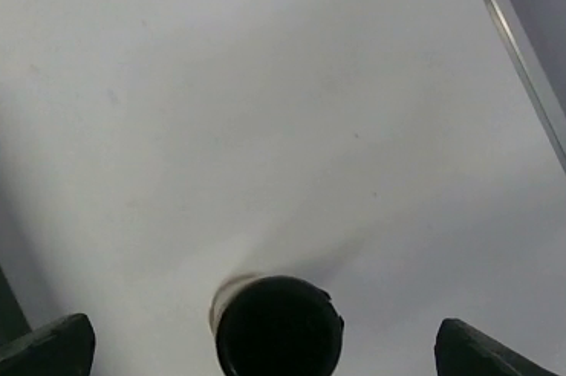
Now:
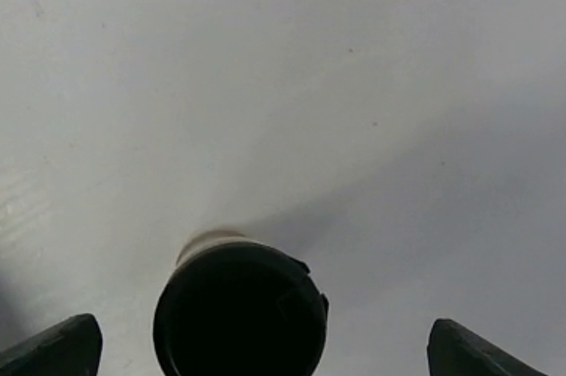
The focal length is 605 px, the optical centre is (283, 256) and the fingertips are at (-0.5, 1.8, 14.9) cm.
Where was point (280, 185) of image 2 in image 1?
[299, 241]
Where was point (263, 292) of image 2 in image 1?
[298, 311]
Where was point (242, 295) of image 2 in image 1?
[283, 313]
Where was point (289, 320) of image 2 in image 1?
[315, 333]
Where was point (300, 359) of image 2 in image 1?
[322, 362]
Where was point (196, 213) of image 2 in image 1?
[231, 261]
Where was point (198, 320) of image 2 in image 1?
[251, 329]
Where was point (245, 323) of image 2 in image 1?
[284, 333]
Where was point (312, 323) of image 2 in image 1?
[331, 337]
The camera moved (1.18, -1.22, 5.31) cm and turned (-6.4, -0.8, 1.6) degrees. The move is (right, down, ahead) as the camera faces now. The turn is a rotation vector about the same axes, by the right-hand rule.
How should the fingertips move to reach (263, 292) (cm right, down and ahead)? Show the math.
In image 1: (298, 311)
Lens distortion: small
Corrected for the turn = (298, 311) rotated by (6.4, 0.8, -1.6) degrees = (307, 243)
Disparity in y = 243 - 292 = -49 px
Pixels from centre = 243 - 256 = -13 px
Depth = (focal length · move down - pixels from centre · move ahead) / disparity = (605 · (-1.22) - (-13) · 5.31) / (-49) = (-738.1 - (-69.03)) / (-49) = -669.07 / (-49) = 13.7 cm
Right of the camera = (x - centre x) · depth / focal length = (263 - 283) · 13.7 / 605 = -0.5 cm
Down from the camera = (y - centre y) · depth / focal length = (292 - 256) · 13.7 / 605 = 0.8 cm
Offset = (right, down, depth) - fingertips = (-0.5, 0.8, 13.7) - (-0.5, 1.8, 14.9) = (0.0, -1.0, -1.2) cm
Would closing now pinch that exact spot? maybe
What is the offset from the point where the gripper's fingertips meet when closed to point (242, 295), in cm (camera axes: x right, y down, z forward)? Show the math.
In image 1: (283, 313)
Lens distortion: small
Corrected for the turn = (283, 313) rotated by (6.4, 0.8, -1.6) degrees = (292, 245)
Disparity in x = 292 - 242 = 50 px
Pixels from centre = 292 - 283 = 9 px
Depth = (focal length · move right - pixels from centre · move ahead) / disparity = (605 · 1.18 - 9 · 5.31) / 50 = (713.9 - 47.79) / 50 = 666.11 / 50 = 13.3 cm
Right of the camera = (x - centre x) · depth / focal length = (242 - 283) · 13.3 / 605 = -0.9 cm
Down from the camera = (y - centre y) · depth / focal length = (295 - 256) · 13.3 / 605 = 0.9 cm
Offset = (right, down, depth) - fingertips = (-0.9, 0.9, 13.3) - (-0.5, 1.8, 14.9) = (-0.4, -0.9, -1.6) cm
Would closing now pinch that exact spot? no
